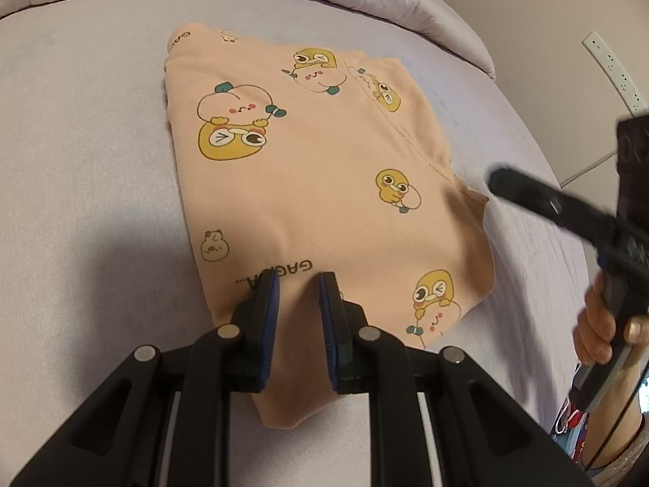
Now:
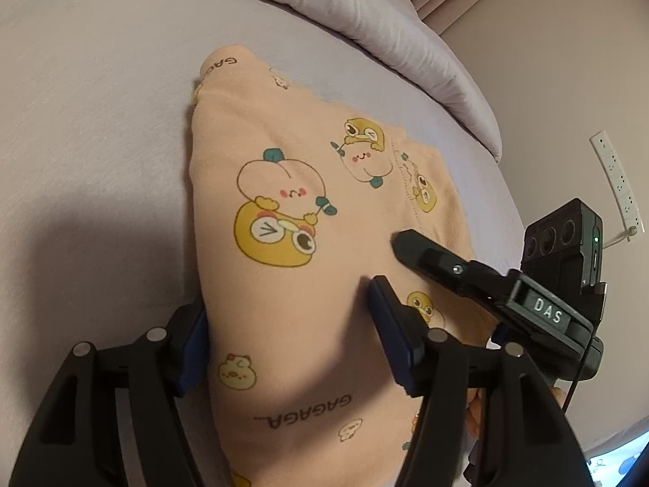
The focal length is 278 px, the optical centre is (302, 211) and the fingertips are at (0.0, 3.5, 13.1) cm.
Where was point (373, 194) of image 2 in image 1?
[330, 100]
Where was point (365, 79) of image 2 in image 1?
[324, 24]
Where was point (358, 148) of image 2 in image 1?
[309, 69]
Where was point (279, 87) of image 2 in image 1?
[227, 42]
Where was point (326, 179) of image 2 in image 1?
[272, 92]
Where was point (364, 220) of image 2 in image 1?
[320, 118]
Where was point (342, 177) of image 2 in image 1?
[294, 90]
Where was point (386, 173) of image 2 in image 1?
[341, 83]
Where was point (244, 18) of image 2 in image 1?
[199, 3]
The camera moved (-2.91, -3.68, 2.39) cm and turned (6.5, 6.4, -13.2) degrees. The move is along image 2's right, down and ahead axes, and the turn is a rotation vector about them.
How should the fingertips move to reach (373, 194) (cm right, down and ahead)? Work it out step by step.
In image 1: (330, 100)
Lens distortion: small
With the camera's turn undone = (330, 100) rotated by (-6.5, -6.4, 13.2) degrees = (319, 141)
Parallax in x = 319 − 373 = -54 px
Pixels from centre = 319 − 302 = 17 px
Depth = (focal length × move right − pixels from centre × move ahead) / parallax = (278 × (-2.91) − 17 × 2.39) / (-54) = (-808.98 − 40.63) / (-54) = -849.61 / (-54) = 15.7 cm
Right of the camera = (x − centre x) × depth / focal length = (373 − 302) × 15.7 / 278 = 4.0 cm
Down from the camera = (y − centre y) × depth / focal length = (194 − 211) × 15.7 / 278 = -1.0 cm
From the fingertips = (right, down, depth) − fingertips = (4.0, -1.0, 15.7) − (0.0, 3.5, 13.1) = (4.0, -4.5, 2.6) cm
Would closing now pinch that exact spot? no
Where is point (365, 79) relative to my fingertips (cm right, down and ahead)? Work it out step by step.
In image 1: (324, 24)
Lens distortion: too large to triangulate
Depth ≈ 28.0 cm
Right of the camera ≈ 7.1 cm
Down from the camera ≈ -14.7 cm
From the fingertips = (right, down, depth) − fingertips = (7.1, -14.7, 28.0) − (0.0, 3.5, 13.1) = (7.1, -18.2, 14.9) cm
Would closing now pinch that exact spot? no
